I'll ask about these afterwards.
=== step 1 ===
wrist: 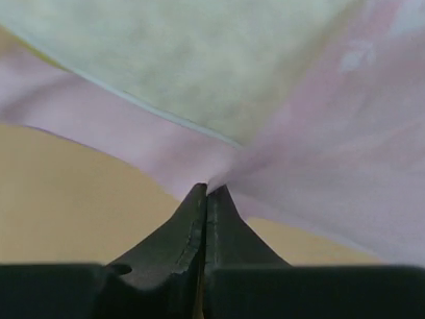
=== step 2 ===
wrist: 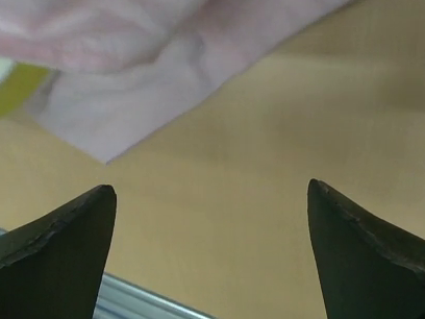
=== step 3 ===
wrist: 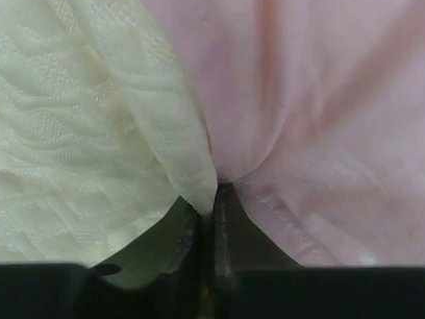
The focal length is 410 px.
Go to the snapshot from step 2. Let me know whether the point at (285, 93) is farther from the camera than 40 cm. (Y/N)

N.

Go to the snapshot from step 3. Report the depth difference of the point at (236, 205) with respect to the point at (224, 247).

It's 3.0 cm deeper.

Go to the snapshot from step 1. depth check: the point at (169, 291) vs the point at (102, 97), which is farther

The point at (102, 97), it's more distant.

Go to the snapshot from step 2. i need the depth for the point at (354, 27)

The point at (354, 27) sits about 16.9 cm away.

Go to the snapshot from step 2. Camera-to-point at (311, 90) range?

Looks like 19.4 cm.

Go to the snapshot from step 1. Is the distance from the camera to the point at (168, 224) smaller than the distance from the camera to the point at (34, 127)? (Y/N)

Y.

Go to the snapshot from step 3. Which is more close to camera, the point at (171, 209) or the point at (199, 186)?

The point at (171, 209) is in front.

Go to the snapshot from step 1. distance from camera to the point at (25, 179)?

It's 26.6 cm away.

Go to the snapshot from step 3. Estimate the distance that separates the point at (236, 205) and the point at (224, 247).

Around 3.1 cm, point to point.

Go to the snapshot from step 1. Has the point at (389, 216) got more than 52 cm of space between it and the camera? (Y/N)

N.

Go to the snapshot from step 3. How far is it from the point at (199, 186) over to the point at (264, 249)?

Just about 5.3 cm.

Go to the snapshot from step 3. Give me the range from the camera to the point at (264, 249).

That's 8.7 cm.

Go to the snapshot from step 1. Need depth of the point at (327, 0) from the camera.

Its depth is about 16.4 cm.

